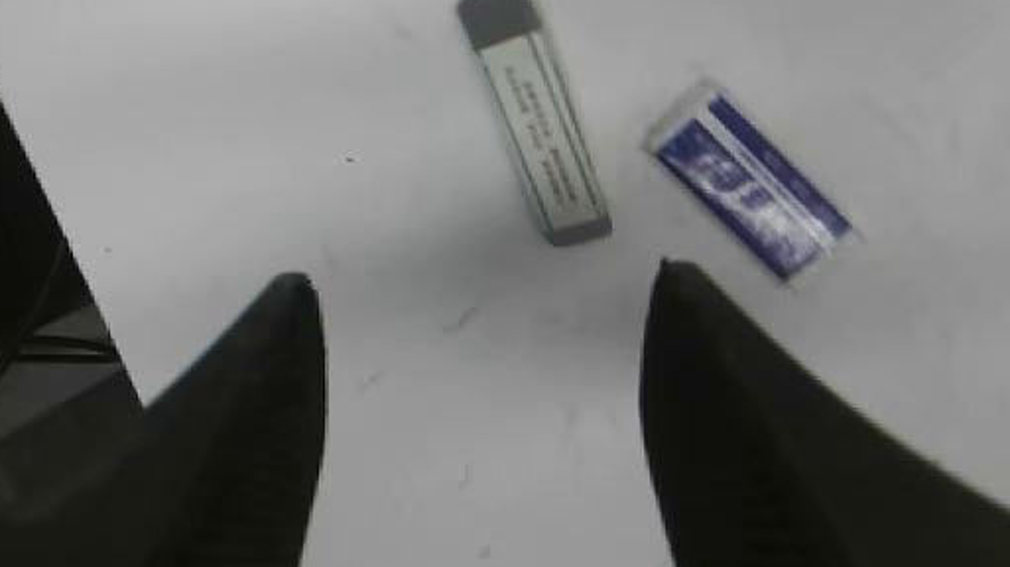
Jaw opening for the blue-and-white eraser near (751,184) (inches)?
0.8 in
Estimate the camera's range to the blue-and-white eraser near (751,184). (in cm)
21.4 cm
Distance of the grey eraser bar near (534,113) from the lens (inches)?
8.5 in
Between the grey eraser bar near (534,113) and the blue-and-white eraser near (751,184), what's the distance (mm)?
50 mm
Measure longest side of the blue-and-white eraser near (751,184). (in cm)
4.7 cm
